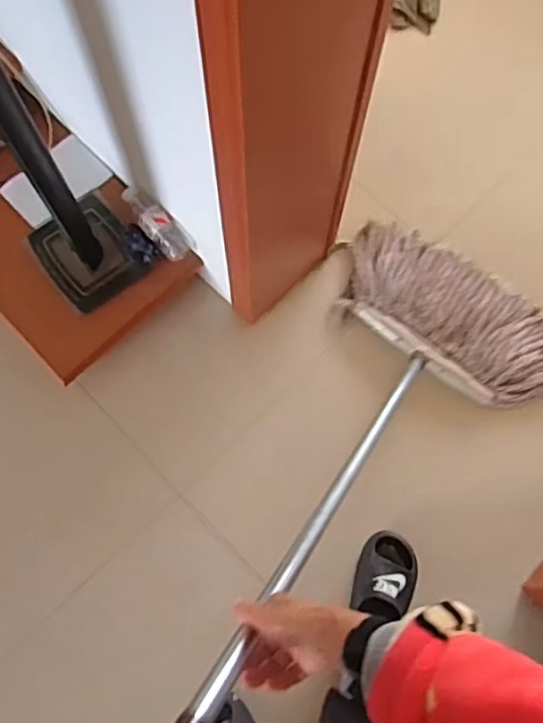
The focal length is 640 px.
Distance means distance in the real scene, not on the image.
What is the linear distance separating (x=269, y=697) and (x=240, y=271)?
887 millimetres

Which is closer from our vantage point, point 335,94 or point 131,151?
point 335,94

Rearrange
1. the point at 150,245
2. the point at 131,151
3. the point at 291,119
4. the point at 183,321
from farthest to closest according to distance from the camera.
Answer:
1. the point at 183,321
2. the point at 150,245
3. the point at 131,151
4. the point at 291,119

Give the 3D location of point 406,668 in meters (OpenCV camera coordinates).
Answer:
(0.089, 0.205, 0.422)

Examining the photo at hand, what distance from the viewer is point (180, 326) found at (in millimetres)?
1587

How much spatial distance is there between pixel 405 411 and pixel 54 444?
34.73 inches

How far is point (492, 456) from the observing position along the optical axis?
1.62 meters

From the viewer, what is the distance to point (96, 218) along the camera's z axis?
57.80 inches

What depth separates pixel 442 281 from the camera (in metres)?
1.55

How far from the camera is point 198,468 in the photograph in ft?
4.83

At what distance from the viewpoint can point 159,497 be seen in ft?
4.80

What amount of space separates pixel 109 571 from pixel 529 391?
1088 millimetres

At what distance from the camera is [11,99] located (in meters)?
0.89

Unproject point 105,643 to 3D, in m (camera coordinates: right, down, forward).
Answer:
(-0.391, 0.662, 1.466)

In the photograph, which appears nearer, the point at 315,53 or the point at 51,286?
the point at 315,53

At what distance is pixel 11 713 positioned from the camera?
1475 millimetres

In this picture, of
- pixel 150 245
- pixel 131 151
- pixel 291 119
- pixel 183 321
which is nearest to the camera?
pixel 291 119

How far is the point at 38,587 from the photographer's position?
1502mm

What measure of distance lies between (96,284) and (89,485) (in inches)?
19.04

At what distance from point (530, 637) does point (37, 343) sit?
1.31m

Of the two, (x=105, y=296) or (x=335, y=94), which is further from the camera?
(x=105, y=296)

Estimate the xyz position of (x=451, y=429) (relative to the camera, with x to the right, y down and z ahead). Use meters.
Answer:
(0.456, 0.176, 1.634)

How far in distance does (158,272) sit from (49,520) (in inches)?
25.94
